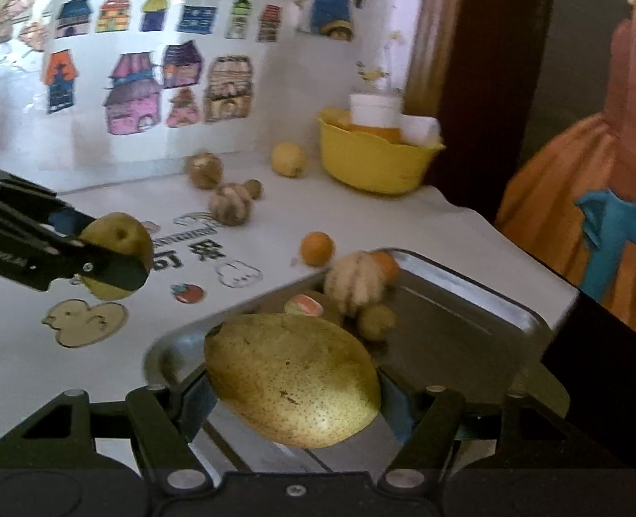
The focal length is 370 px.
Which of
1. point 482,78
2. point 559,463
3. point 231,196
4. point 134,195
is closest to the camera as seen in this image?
point 559,463

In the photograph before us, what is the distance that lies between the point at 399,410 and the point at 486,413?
1.23 inches

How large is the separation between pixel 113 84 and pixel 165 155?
0.130m

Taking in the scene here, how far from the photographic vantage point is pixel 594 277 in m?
0.608

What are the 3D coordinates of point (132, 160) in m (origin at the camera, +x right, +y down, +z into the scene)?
(-0.248, -0.137, 0.448)

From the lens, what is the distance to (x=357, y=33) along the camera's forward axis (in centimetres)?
58.2

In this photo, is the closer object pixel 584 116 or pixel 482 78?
pixel 584 116

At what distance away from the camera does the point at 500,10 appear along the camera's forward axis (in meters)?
0.580

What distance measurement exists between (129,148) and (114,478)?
0.486 meters

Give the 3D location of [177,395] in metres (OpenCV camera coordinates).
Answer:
(-0.040, 0.039, 0.096)

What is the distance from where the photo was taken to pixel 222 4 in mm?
413

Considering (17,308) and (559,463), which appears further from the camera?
(17,308)

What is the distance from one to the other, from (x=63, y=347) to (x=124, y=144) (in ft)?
1.023

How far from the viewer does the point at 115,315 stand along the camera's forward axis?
262 mm

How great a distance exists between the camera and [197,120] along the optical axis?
0.482m

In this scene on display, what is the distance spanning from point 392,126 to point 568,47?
17.83 inches

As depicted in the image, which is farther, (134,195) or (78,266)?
(134,195)

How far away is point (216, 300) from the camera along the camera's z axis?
0.303m

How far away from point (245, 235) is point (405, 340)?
0.211 meters

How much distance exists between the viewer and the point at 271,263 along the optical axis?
36.5 centimetres

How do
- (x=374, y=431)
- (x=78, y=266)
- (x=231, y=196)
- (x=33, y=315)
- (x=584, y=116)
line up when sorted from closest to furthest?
(x=78, y=266) < (x=374, y=431) < (x=33, y=315) < (x=231, y=196) < (x=584, y=116)

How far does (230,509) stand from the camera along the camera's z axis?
45 mm

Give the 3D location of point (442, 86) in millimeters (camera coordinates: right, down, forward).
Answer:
(221, -305, 583)
